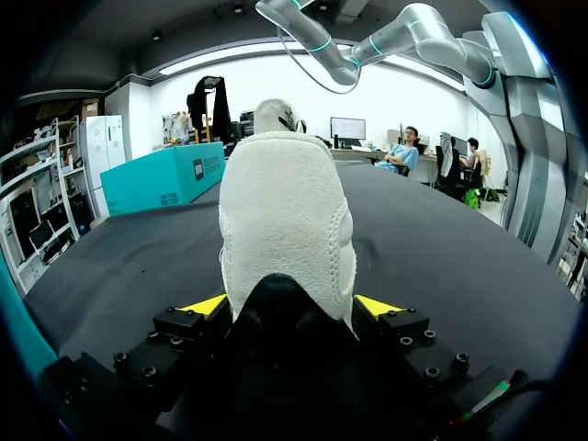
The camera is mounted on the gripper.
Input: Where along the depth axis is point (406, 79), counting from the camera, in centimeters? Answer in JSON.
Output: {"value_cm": 242.3}
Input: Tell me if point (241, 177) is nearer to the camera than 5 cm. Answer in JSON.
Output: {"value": false}
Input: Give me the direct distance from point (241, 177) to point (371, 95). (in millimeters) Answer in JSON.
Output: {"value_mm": 3676}
